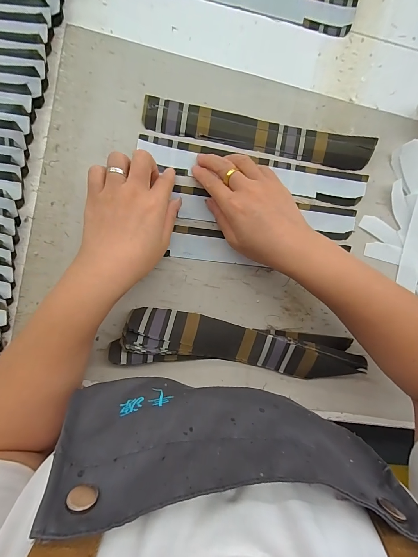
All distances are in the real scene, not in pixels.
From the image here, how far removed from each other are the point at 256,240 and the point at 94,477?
0.687 ft

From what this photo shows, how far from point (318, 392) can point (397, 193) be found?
0.836 feet

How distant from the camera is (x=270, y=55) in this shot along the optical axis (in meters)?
0.310

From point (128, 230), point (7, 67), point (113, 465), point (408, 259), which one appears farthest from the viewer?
point (408, 259)

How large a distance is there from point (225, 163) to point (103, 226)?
0.134 m

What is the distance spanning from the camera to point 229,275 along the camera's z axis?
317 millimetres

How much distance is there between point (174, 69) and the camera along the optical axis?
0.300 m

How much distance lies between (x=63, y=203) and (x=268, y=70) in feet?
0.889

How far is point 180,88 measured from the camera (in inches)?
11.88

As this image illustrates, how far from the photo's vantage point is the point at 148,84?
0.298 metres

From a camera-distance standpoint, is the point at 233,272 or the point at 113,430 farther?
the point at 233,272

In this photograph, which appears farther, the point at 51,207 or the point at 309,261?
the point at 51,207

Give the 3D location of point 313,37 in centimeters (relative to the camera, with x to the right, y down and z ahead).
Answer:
(11.8, -27.4, 31.5)

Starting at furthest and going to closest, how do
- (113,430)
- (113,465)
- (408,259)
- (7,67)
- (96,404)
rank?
(408,259) > (7,67) > (96,404) > (113,430) > (113,465)

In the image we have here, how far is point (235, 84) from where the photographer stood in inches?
12.16

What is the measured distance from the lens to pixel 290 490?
0.156m

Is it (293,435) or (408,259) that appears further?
(408,259)

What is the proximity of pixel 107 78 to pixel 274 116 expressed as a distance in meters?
0.185

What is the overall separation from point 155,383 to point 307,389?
0.191 meters

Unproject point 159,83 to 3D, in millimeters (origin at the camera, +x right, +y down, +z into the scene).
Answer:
(-53, -210, 299)

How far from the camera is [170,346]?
0.286 metres

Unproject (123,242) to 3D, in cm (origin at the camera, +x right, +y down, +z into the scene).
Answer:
(-7.1, -3.0, 22.9)

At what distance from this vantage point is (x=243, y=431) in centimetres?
17.8
